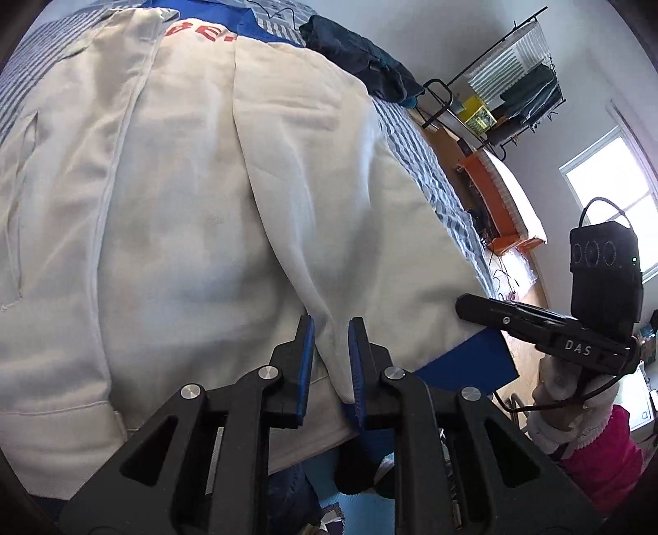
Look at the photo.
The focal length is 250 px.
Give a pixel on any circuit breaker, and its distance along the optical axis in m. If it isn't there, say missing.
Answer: missing
I need to know which is nearer the camera, the bed at (x=428, y=165) or the surface at (x=441, y=456). If it isn't there, say missing.
Answer: the surface at (x=441, y=456)
What distance is the surface at (x=202, y=237) from the camera at, in m?
Answer: roughly 0.148 meters
Which object has the greater depth, the surface at (x=500, y=229) or the surface at (x=198, y=187)?
Answer: the surface at (x=500, y=229)
